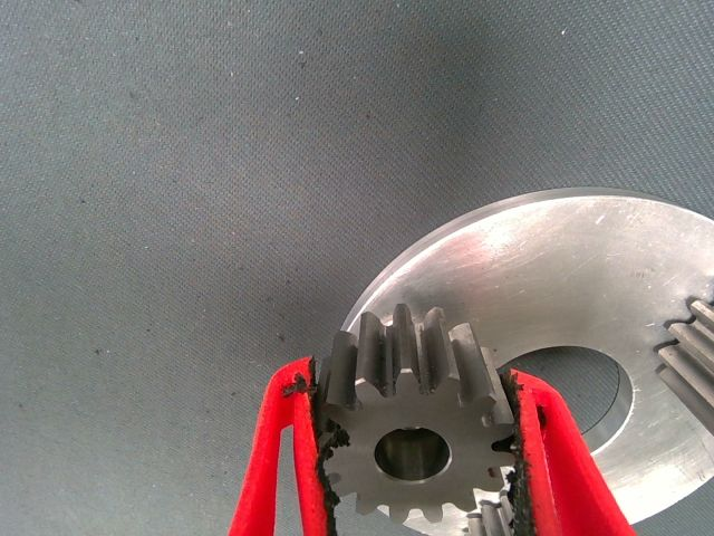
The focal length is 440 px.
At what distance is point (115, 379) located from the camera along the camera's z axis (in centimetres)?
13.9

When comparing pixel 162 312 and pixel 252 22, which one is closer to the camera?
pixel 252 22

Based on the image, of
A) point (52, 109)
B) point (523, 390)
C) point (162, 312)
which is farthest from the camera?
point (162, 312)

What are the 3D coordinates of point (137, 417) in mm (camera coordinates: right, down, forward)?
(-77, 49, 147)

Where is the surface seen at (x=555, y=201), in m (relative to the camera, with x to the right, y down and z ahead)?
(0.047, -0.018, 0.108)

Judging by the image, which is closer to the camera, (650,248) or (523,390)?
(523,390)

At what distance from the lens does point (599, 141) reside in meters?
0.105

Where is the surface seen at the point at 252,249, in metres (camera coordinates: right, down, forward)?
(-0.030, -0.007, 0.118)

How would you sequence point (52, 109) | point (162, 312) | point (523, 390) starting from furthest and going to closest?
1. point (162, 312)
2. point (52, 109)
3. point (523, 390)

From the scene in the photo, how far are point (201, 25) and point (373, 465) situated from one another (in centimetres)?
10.0

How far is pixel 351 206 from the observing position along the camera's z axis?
113 mm

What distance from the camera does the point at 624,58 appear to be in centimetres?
9.7

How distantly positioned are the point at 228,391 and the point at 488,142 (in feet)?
0.355

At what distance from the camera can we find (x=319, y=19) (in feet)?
0.308

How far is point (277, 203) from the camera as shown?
11.2 cm

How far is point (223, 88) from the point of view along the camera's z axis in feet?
0.328

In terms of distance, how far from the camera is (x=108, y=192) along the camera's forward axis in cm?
11.1

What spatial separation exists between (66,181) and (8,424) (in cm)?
9.7

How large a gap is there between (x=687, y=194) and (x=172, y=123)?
0.130 metres

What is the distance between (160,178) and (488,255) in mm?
86

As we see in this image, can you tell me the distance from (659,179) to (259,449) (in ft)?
0.370

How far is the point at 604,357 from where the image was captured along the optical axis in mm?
130

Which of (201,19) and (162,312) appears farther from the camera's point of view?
(162,312)
